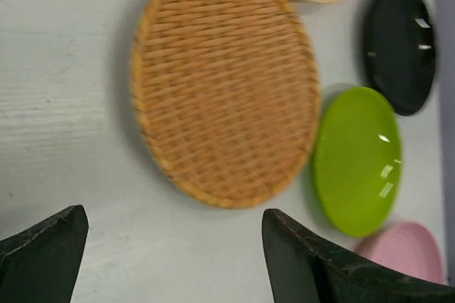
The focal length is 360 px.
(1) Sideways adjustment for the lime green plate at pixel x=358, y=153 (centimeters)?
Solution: Right: 18.4 cm
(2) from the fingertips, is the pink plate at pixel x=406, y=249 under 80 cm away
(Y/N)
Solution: Y
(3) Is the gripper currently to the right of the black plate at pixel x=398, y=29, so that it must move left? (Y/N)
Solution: N
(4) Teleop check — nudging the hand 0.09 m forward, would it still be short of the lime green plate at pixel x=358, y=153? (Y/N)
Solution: Y
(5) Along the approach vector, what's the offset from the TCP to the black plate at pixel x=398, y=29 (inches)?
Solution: 12.0 in
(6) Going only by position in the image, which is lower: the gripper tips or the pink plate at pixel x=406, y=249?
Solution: The pink plate at pixel x=406, y=249
